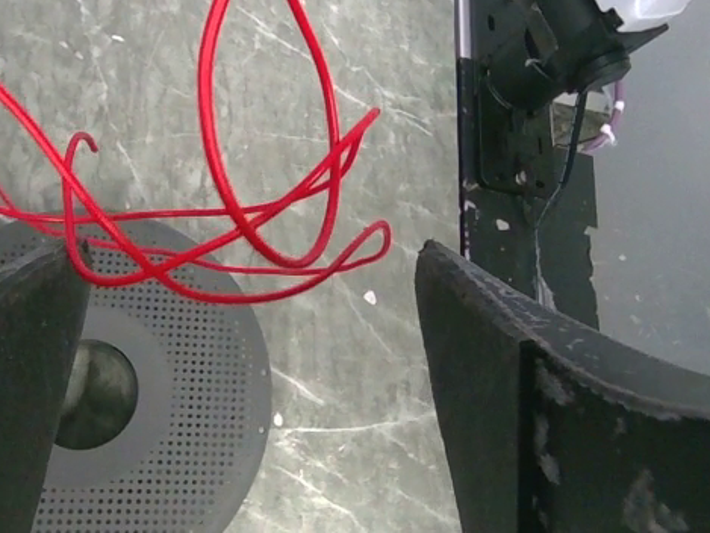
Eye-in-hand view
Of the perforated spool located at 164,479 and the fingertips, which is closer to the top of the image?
the fingertips
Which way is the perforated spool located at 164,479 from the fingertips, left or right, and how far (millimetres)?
left: 52
